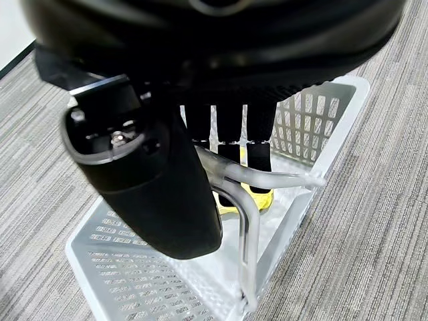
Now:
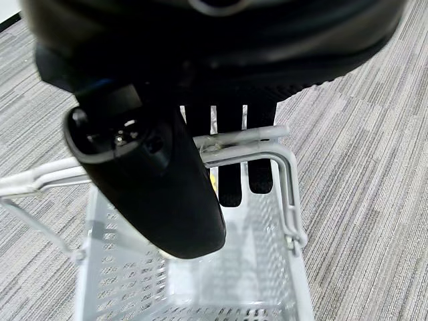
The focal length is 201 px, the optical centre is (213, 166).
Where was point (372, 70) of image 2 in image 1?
hidden
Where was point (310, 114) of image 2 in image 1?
hidden
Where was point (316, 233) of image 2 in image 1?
hidden
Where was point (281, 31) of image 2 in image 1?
on the gripper
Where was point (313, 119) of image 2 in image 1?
hidden
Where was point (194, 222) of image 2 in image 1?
on the gripper
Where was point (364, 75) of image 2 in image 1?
hidden
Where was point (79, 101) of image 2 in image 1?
on the gripper
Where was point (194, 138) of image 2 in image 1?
on the gripper
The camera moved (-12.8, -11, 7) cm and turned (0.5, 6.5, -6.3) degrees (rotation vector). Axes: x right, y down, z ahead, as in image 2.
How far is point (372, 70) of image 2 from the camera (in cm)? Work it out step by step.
Match in image 1: hidden, so can't triangulate
Depth ≈ 84.4 cm
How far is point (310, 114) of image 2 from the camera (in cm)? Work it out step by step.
Match in image 1: hidden, so can't triangulate
Depth ≈ 77.7 cm
